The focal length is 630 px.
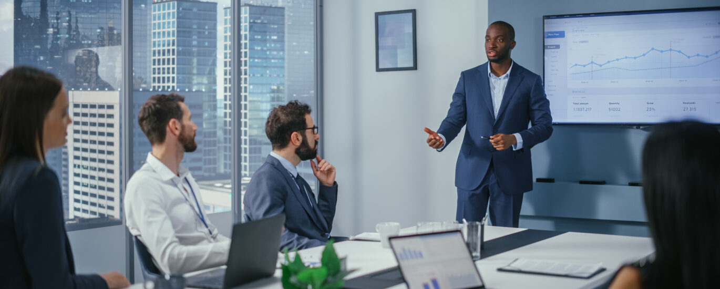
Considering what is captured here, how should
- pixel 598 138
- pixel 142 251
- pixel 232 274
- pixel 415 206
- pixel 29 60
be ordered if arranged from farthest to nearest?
pixel 415 206, pixel 598 138, pixel 29 60, pixel 142 251, pixel 232 274

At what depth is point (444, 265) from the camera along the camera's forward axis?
1800 millimetres

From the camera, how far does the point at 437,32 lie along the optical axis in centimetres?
519

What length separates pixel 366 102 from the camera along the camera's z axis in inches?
219

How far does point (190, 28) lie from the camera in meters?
4.37

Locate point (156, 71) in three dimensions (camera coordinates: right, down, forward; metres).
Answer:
(-1.34, -0.48, 4.14)

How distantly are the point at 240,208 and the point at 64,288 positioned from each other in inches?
127

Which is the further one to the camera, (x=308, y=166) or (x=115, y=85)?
(x=308, y=166)

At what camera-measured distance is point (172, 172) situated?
241 cm

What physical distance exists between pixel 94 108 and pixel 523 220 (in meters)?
3.02

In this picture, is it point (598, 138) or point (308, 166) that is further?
point (308, 166)

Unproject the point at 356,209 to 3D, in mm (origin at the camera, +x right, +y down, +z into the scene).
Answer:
(-36, 592, 5691)

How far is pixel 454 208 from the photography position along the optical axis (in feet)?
17.1

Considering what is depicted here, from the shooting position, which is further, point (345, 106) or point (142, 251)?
point (345, 106)

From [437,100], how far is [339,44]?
107cm

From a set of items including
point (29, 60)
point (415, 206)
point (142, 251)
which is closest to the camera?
point (142, 251)

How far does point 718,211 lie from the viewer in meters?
1.13

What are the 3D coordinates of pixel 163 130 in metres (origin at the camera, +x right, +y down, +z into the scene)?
(-0.77, -0.05, 2.46)

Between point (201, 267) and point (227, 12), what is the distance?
9.70 feet

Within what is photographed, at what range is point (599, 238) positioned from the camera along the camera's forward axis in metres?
2.77

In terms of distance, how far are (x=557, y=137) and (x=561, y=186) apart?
345 mm

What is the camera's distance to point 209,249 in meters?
2.17

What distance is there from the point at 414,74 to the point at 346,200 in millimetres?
1318
